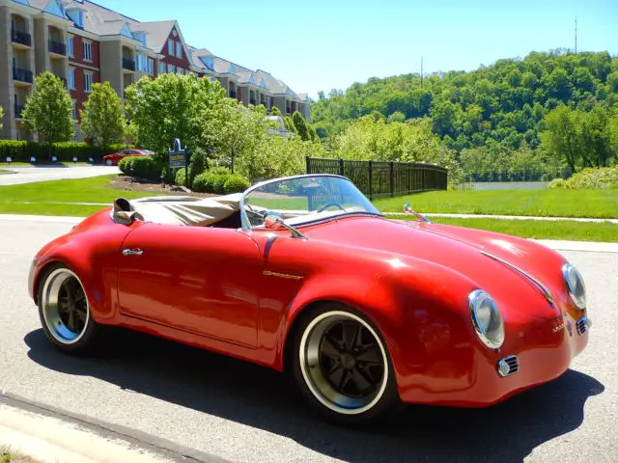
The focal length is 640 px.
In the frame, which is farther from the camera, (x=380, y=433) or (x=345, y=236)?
(x=345, y=236)

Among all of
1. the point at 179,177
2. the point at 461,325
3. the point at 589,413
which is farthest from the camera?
the point at 179,177

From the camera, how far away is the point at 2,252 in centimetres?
1038

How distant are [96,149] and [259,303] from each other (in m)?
53.4

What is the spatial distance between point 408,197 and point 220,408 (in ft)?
72.4

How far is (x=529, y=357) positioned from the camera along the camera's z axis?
127 inches

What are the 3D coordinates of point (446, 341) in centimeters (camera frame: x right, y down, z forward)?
(66, 53, 306)

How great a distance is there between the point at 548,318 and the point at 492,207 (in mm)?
14865

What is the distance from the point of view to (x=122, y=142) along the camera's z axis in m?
56.7

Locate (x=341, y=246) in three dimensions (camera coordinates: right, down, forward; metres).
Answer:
(0.18, 0.08, 3.60)

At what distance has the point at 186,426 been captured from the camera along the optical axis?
11.5ft

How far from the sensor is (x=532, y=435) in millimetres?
3303

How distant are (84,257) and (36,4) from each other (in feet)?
192

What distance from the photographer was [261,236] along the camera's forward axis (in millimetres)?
3889

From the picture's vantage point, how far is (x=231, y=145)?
101 feet

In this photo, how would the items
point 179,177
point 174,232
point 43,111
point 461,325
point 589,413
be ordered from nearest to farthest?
point 461,325, point 589,413, point 174,232, point 179,177, point 43,111

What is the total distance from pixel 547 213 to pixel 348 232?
12863 mm

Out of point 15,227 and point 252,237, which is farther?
point 15,227

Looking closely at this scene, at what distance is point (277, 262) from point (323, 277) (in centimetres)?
34

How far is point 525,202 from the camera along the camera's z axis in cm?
2095

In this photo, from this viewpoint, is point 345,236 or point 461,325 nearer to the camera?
point 461,325

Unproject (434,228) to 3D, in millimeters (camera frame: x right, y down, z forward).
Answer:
(908, -25, 4664)

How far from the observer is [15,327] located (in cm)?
561
